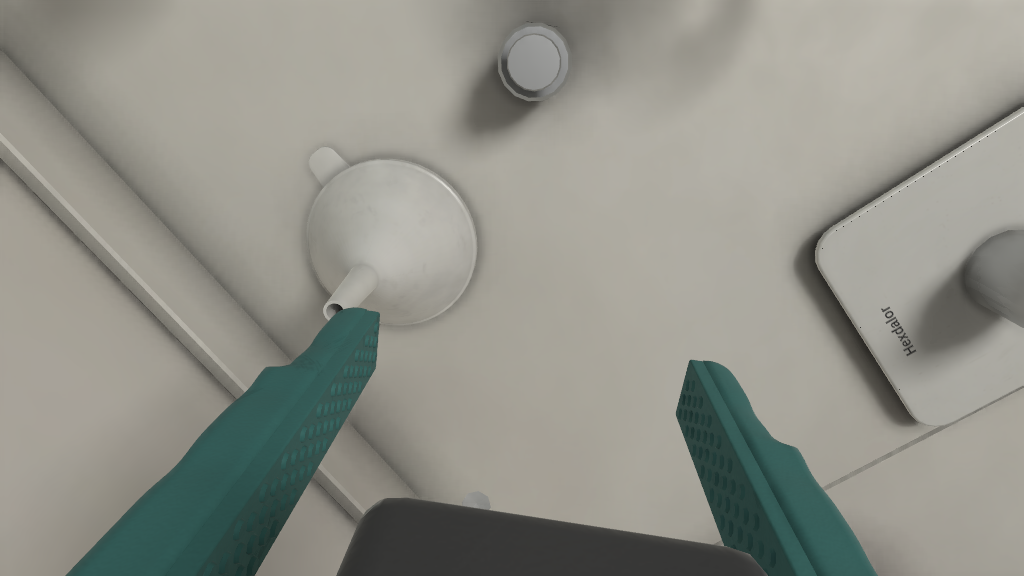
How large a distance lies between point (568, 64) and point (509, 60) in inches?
1.48

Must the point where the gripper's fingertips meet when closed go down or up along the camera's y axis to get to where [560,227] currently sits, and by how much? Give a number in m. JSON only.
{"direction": "up", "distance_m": 0.060}

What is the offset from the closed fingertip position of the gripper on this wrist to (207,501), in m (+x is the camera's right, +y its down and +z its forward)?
(-0.048, 0.010, -0.078)

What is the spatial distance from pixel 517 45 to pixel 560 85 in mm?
37

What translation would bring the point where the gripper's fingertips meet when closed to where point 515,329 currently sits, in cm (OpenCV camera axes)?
(-0.2, 0.9, 27.8)

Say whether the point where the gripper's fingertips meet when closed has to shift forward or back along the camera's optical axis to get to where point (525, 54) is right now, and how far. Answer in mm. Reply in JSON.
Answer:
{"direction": "forward", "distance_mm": 157}

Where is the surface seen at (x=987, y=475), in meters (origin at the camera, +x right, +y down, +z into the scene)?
(0.350, 0.138, 0.465)

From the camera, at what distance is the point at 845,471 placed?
47.0cm

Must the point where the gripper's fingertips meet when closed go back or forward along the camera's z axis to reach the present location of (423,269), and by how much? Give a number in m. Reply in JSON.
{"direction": "forward", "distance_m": 0.219}

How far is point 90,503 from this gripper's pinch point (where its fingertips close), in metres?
0.249

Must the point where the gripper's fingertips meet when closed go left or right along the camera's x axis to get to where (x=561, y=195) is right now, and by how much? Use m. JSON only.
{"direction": "right", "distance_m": 0.028}

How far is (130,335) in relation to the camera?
0.367 meters

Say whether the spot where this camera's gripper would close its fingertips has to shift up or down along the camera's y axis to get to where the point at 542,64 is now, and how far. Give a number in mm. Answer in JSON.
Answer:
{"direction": "up", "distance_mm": 135}

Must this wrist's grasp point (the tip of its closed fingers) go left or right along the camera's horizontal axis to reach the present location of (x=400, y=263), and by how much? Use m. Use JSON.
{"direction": "left", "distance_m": 0.070}

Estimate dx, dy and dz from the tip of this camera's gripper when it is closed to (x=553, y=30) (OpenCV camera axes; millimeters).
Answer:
(18, -158, 172)

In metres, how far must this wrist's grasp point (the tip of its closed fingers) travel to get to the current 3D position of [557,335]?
0.279

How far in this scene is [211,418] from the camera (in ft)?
1.254

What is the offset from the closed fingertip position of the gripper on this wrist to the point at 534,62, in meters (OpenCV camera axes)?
(0.007, -0.136, 0.158)

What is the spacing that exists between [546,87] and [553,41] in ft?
0.091

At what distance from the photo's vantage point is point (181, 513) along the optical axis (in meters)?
0.086
